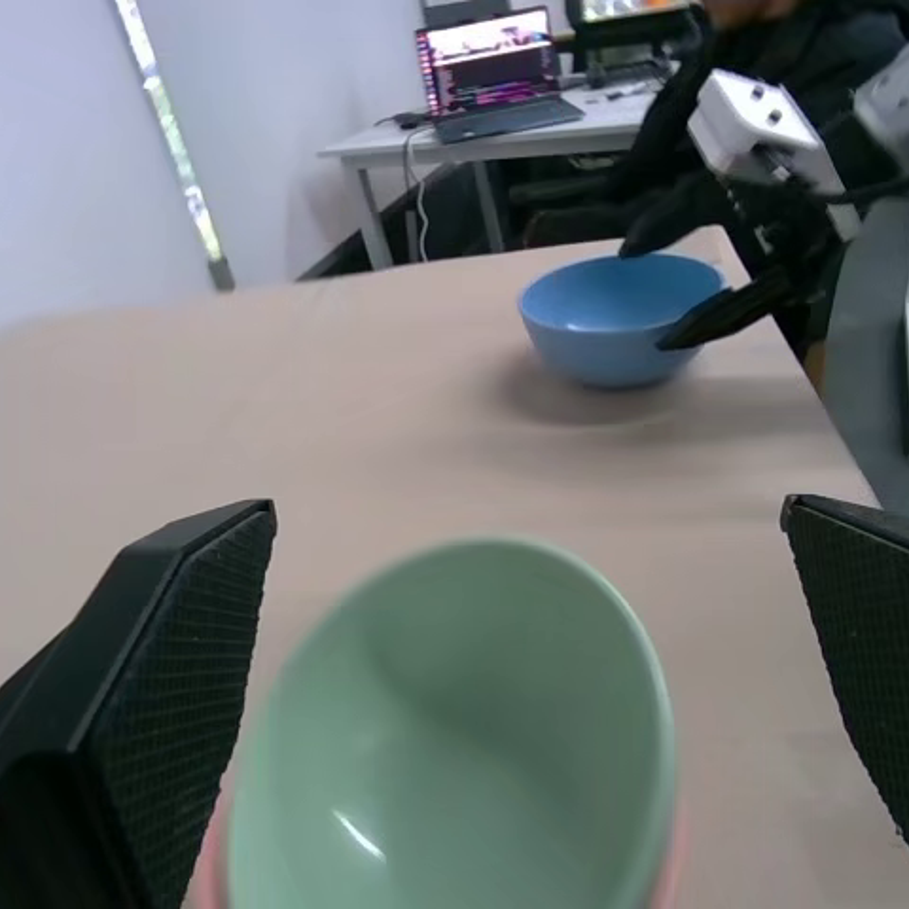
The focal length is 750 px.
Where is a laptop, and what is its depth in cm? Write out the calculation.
Location: (497, 48)
Endpoints: (426, 88), (556, 63)
Size in pixels = sqrt((556 - 426)^2 + (88 - 63)^2) = 132 px
Actual size ≈ 24.3 cm
Depth = focal length * actual size / size in pixels = 750 * 24.3 / 132 = 138.1 cm
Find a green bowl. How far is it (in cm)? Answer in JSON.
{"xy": [459, 747], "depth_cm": 25.2}
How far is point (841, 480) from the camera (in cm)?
35.0
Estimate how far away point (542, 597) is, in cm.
23.5
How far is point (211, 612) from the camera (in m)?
0.080
